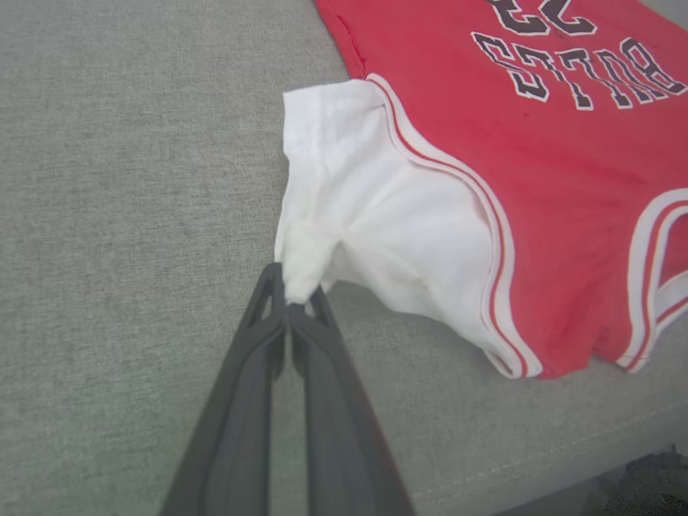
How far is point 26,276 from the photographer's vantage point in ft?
0.400

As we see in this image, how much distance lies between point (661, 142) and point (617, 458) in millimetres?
193

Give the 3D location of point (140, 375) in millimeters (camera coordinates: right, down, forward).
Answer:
(-75, 44, 123)

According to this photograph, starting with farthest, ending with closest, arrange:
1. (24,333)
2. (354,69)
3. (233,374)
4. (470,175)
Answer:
1. (354,69)
2. (470,175)
3. (24,333)
4. (233,374)

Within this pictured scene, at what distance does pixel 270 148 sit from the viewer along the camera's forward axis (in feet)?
0.552

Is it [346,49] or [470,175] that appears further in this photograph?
[346,49]

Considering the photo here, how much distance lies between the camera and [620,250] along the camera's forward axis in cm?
18.6

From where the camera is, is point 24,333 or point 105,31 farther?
point 105,31

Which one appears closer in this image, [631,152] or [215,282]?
[215,282]

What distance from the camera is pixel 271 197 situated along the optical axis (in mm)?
159

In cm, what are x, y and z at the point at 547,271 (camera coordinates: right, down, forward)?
(9.3, 0.6, 17.2)

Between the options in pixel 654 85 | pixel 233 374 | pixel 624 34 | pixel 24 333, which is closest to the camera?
pixel 233 374

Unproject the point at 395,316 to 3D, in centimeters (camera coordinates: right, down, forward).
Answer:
(2.2, 2.6, 15.8)

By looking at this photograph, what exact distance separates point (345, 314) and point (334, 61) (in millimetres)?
150

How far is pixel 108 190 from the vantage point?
0.141 meters

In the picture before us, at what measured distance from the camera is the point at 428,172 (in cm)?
17.4

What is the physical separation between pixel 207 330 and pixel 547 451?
5.92 inches

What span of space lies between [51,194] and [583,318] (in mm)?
242

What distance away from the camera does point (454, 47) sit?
9.14 inches

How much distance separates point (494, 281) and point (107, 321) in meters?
0.160

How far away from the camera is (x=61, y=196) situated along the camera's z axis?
13.6 centimetres

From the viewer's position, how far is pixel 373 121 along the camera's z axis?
0.561 ft

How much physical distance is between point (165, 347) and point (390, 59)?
20.2cm
